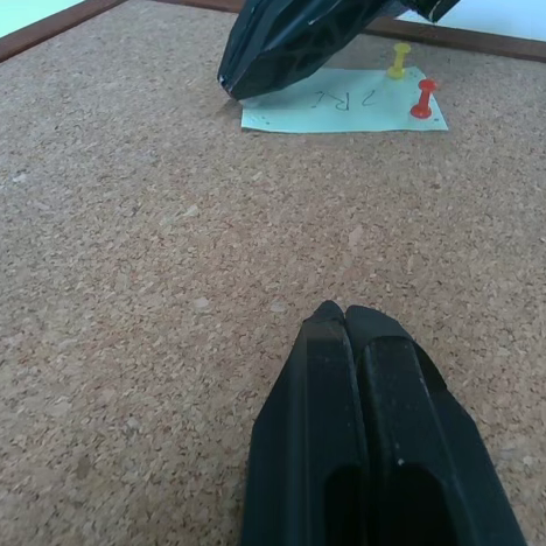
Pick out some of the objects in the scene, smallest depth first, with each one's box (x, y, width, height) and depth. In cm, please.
red push pin: [411, 78, 25, 41]; 16.8 cm
light green paper note: [242, 66, 206, 67]; 18.1 cm
yellow push pin: [387, 43, 24, 36]; 19.4 cm

